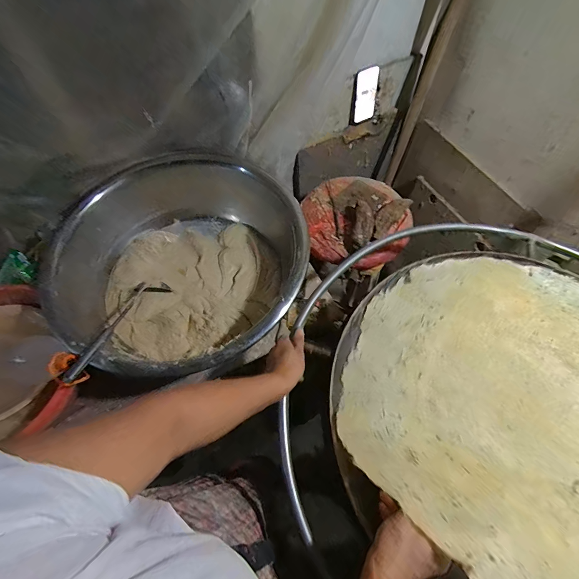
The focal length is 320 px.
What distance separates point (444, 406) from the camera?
0.54m

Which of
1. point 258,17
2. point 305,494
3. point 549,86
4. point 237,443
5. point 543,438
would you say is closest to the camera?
point 543,438

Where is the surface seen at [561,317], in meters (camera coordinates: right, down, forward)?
(0.514, 0.053, 0.613)

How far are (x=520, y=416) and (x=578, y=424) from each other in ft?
0.29

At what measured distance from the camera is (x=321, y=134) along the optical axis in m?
1.03

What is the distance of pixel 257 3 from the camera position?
2.254 feet

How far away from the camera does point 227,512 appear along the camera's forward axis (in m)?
0.52

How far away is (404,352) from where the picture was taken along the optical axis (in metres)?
0.59

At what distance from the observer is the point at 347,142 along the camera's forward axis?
1114 millimetres

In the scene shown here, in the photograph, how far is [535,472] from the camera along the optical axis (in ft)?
1.58

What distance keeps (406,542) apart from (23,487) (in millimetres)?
392

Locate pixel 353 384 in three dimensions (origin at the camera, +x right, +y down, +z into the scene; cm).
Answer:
(11.2, 16.5, 56.4)

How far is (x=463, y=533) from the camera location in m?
0.39

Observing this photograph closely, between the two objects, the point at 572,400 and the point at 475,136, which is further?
the point at 475,136

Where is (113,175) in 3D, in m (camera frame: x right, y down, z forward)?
(-0.489, -0.315, 0.898)

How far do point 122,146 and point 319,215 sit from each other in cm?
55.2

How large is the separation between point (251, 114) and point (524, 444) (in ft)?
2.93

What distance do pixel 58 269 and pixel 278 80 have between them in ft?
2.30

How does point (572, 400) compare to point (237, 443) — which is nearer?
point (572, 400)

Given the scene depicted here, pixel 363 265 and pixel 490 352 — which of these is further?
pixel 363 265

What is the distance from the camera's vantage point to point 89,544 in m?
0.20

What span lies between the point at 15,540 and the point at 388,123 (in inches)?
50.91

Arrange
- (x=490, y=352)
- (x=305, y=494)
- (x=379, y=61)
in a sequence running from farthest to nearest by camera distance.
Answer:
(x=305, y=494), (x=379, y=61), (x=490, y=352)
